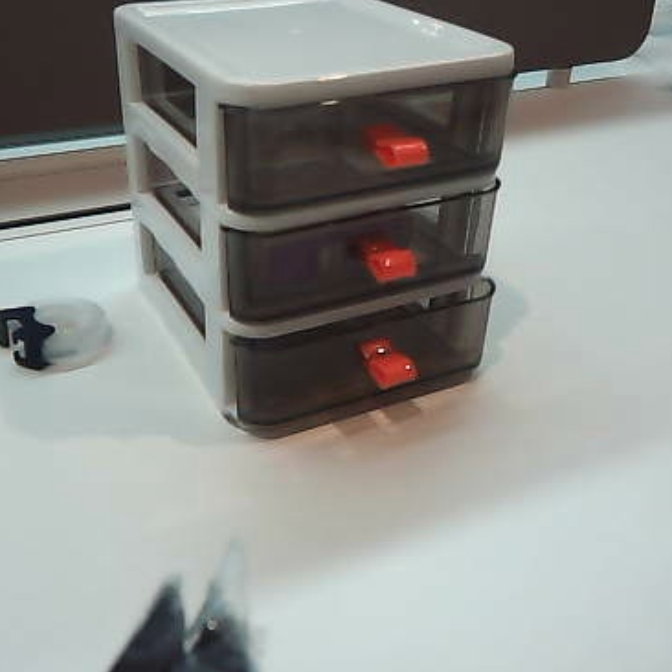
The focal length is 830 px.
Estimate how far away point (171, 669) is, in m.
0.268
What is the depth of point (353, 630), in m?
0.281
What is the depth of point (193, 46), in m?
0.347
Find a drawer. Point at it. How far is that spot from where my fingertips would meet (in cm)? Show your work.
Where the fingertips would meet: at (193, 613), depth ~ 9.5 cm
Drawer: at (292, 272), depth ~ 34.1 cm
Forward = object depth - fingertip depth = 34.1 - 9.5 = 24.6 cm
Right of the fingertips ~ 1.7 cm
Down from the fingertips ~ -4.1 cm
Straight-line distance = sqrt(forward**2 + right**2 + down**2) = sqrt(24.6**2 + 1.7**2 + (-4.1)**2) = 25.0 cm
